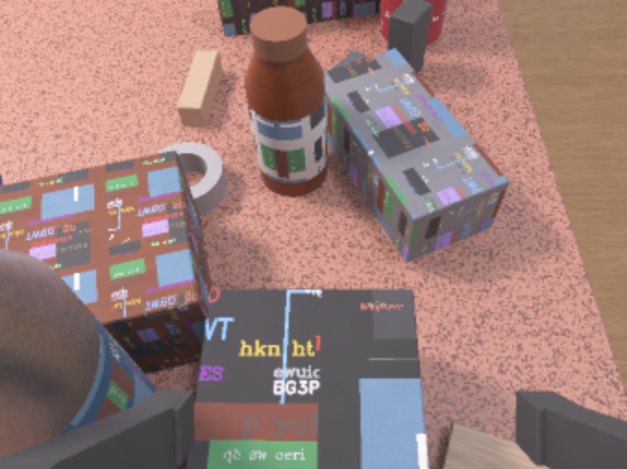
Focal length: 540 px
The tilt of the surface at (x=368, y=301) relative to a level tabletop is 0°.
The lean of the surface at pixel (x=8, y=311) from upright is 26°.
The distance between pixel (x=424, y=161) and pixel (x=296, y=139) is 7.7 centimetres.
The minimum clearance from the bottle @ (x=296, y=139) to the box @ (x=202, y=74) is 5.7 centimetres.
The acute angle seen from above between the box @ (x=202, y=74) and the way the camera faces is 9°.
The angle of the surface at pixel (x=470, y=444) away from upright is 90°.
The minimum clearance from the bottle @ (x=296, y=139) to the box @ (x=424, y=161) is 0.9 centimetres.
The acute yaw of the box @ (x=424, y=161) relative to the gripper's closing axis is 65°.
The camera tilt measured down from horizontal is 55°.
